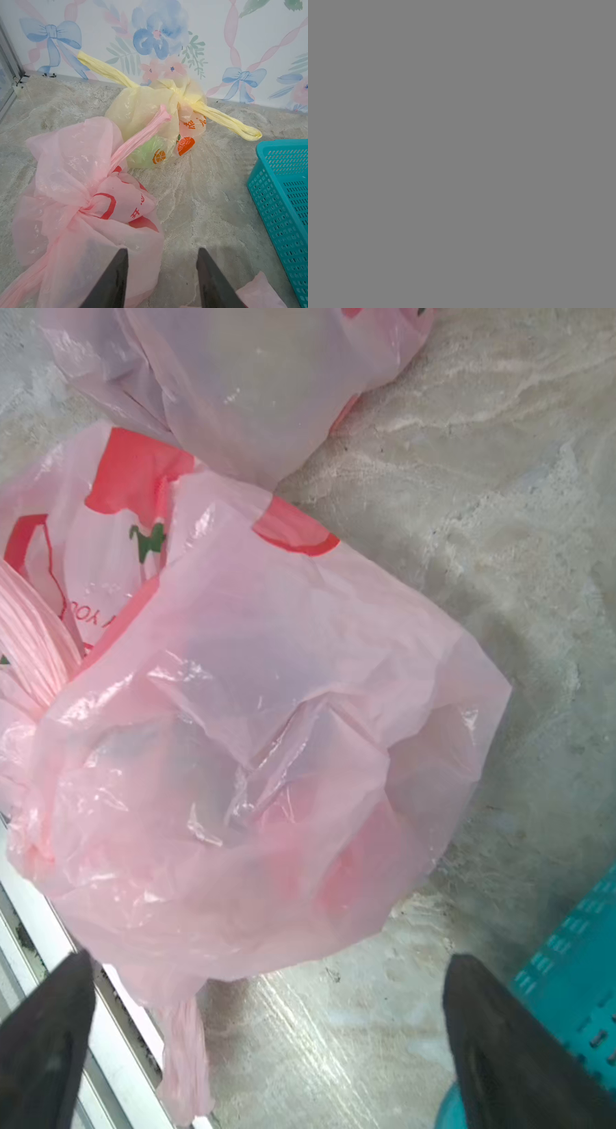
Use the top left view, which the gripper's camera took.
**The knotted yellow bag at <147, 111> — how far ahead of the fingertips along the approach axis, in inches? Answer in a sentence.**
Along the tool axis, the knotted yellow bag at <147, 111> sits beyond the tool tip by 9.6 in.

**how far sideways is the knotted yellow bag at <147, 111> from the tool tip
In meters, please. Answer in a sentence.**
With respect to the gripper tips, the lateral displacement of the knotted yellow bag at <147, 111> is 0.028 m left.

